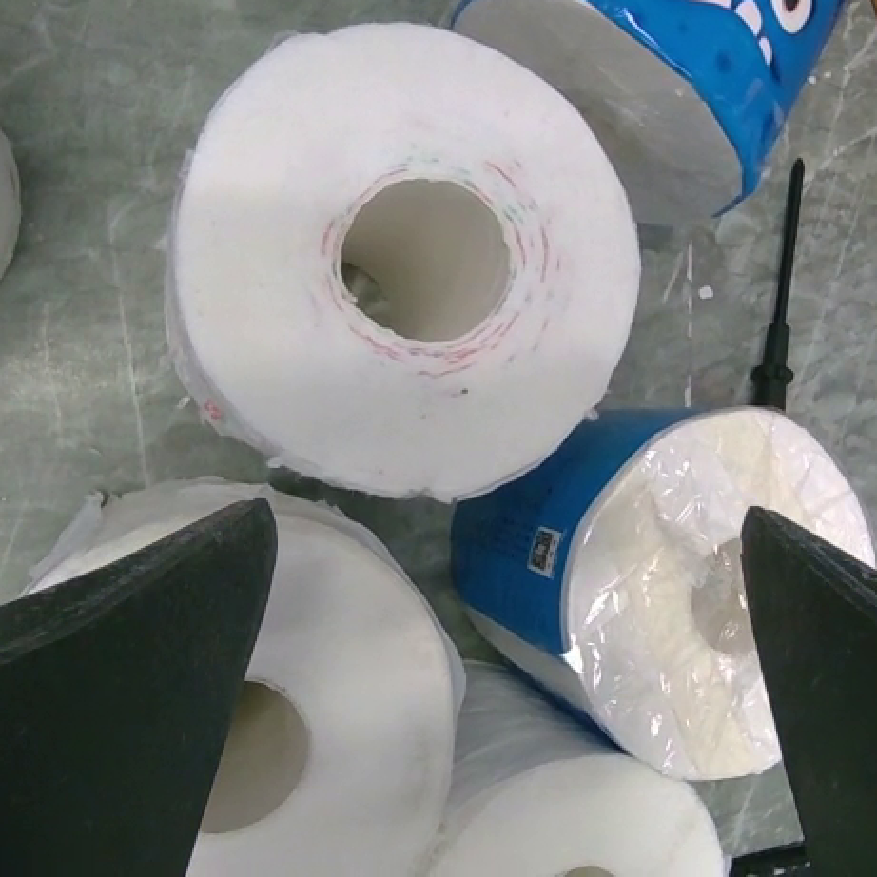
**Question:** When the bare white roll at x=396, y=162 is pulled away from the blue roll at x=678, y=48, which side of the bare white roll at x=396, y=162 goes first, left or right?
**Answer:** left

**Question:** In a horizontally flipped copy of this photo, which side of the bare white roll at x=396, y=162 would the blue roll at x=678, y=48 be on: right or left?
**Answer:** left

